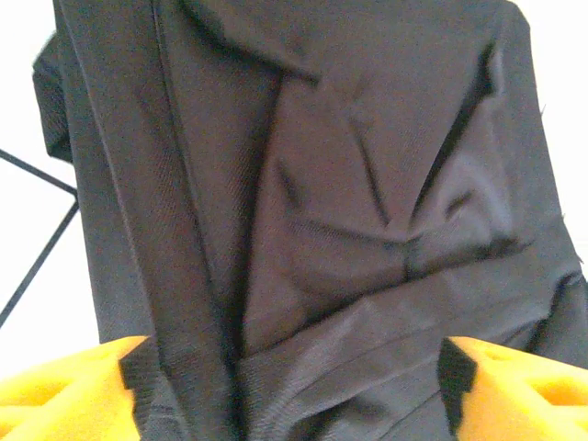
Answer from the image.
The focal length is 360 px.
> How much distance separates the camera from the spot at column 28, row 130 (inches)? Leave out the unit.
5.7
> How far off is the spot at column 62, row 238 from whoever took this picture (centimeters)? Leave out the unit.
15.3
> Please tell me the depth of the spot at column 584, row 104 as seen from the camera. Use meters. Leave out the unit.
0.388
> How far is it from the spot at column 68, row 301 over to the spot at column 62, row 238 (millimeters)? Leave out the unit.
27
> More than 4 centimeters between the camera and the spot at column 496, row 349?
Yes.
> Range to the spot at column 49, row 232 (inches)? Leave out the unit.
5.9
